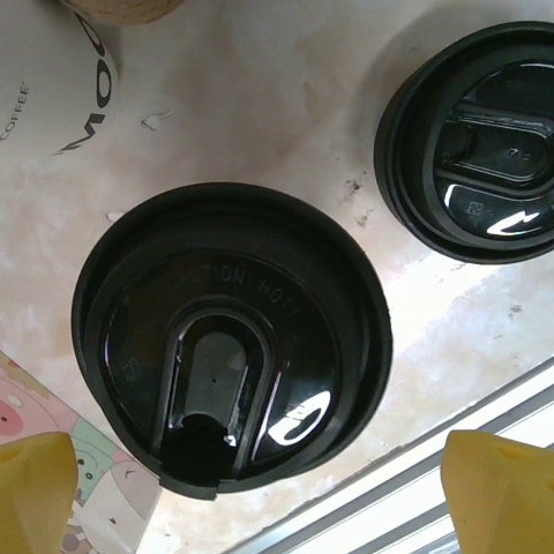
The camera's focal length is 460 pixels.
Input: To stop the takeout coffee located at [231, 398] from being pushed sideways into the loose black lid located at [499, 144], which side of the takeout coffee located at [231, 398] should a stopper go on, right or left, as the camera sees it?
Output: Right.
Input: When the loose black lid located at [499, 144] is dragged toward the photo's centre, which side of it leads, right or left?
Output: Left.
